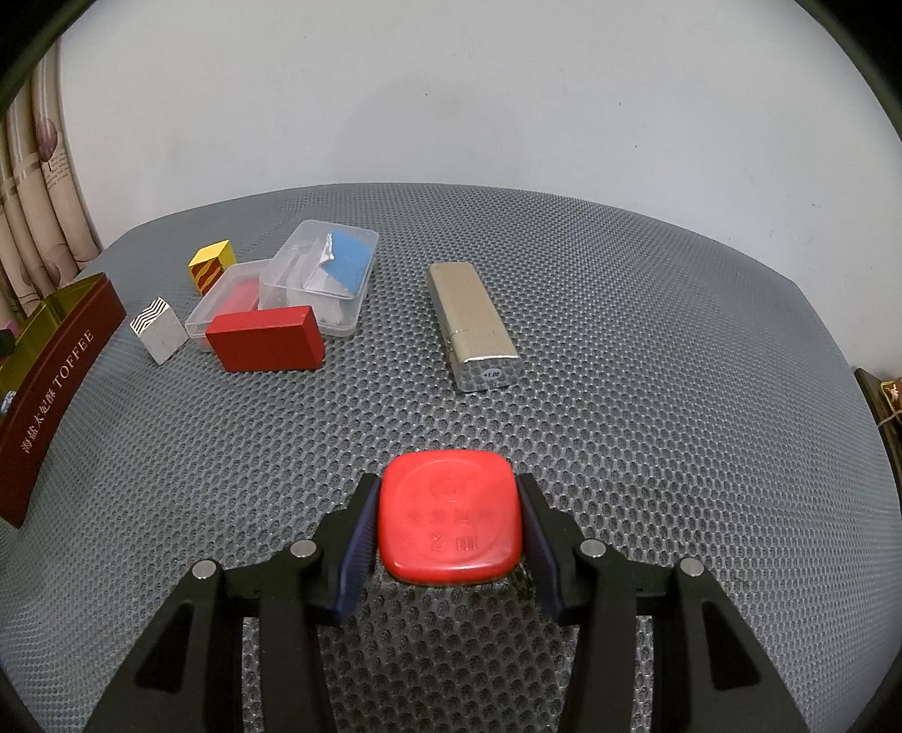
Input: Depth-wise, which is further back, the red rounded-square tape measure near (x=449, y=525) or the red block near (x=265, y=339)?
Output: the red block
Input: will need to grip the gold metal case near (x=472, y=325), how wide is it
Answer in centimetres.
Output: 3.0cm
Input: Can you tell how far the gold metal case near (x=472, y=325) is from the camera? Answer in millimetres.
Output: 164mm
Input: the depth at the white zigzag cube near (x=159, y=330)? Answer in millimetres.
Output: 170mm
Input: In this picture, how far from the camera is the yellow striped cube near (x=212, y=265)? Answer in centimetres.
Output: 21.8cm
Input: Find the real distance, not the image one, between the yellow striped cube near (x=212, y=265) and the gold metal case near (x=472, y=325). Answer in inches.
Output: 8.4in
